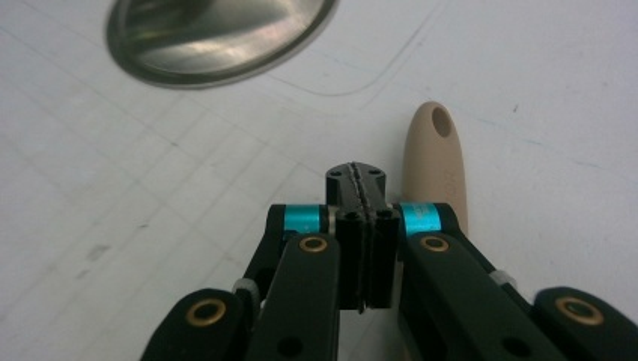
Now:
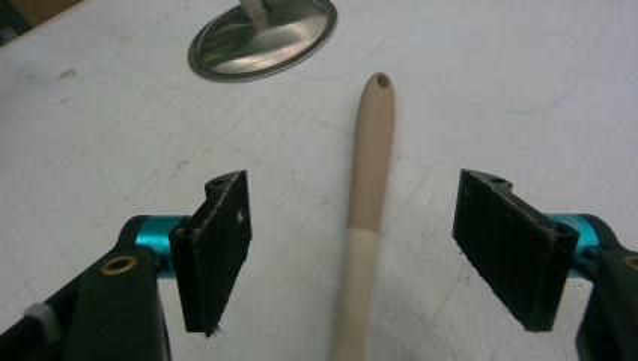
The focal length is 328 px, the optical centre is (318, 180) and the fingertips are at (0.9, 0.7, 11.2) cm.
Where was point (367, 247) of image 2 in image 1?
out of view
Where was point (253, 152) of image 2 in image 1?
[218, 236]
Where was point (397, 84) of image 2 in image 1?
[453, 115]
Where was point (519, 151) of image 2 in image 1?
out of view
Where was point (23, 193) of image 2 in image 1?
out of view
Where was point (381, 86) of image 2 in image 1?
[440, 133]
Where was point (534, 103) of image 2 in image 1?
out of view
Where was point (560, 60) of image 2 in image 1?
out of view
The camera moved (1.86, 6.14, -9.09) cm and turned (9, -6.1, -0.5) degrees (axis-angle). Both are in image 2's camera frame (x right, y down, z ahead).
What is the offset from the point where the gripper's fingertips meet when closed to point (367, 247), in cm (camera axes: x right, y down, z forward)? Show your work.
Match in image 1: out of view, so can't triangulate
Depth ≈ 16.3 cm
Right of the camera = (x − centre x) × depth / focal length = (367 − 318) × 16.3 / 328 = 2.4 cm
Down from the camera = (y − centre y) × depth / focal length = (247 − 180) × 16.3 / 328 = 3.3 cm
Offset = (right, down, depth) − fingertips = (2.4, 3.3, 16.3) − (0.9, 0.7, 11.2) = (1.5, 2.6, 5.1) cm
If I closed now, would that point be between the fingertips? no
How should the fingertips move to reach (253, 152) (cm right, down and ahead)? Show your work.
Match in image 1: (218, 236)
Lens distortion: small
Corrected for the turn = (218, 236) rotated by (-9, 6.1, 0.5) degrees = (251, 288)
Disparity in y = 288 − 152 = 136 px
Pixels from centre = 288 − 180 = 108 px
Depth = (focal length × move down − pixels from centre × move ahead) / disparity = (328 × 6.14 − 108 × (-9.09)) / 136 = (2013.92 − (-981.72)) / 136 = 2995.64 / 136 = 22.0 cm
Right of the camera = (x − centre x) × depth / focal length = (253 − 318) × 22.0 / 328 = -4.4 cm
Down from the camera = (y − centre y) × depth / focal length = (152 − 180) × 22.0 / 328 = -1.9 cm
Offset = (right, down, depth) − fingertips = (-4.4, -1.9, 22.0) − (0.9, 0.7, 11.2) = (-5.3, -2.6, 10.8) cm
If I closed now, would that point be between the fingertips? no
